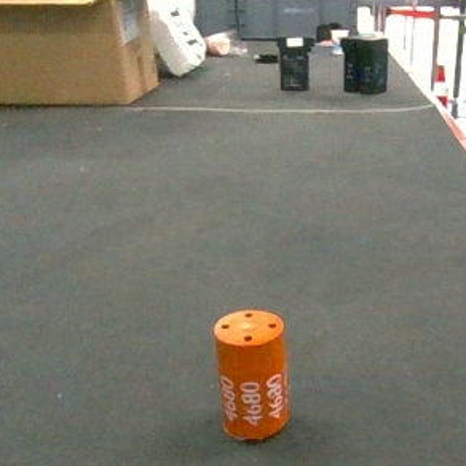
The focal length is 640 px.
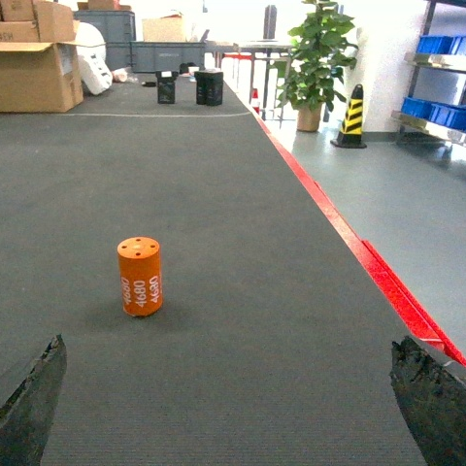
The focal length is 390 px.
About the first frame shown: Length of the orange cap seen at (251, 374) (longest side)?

0.086 m.

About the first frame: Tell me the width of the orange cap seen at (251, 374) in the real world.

0.043 m.

